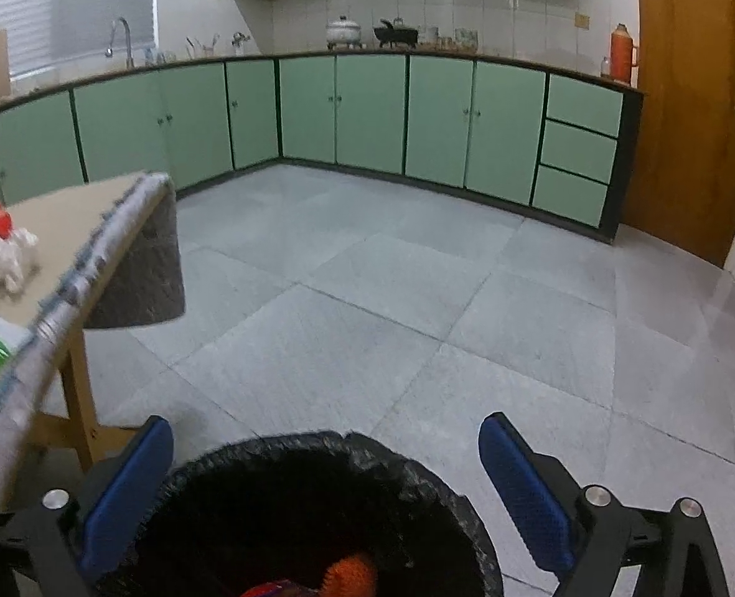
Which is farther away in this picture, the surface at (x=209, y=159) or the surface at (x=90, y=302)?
the surface at (x=209, y=159)
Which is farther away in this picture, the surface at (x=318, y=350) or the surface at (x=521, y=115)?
the surface at (x=521, y=115)
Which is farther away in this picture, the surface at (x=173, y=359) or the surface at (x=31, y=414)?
the surface at (x=173, y=359)
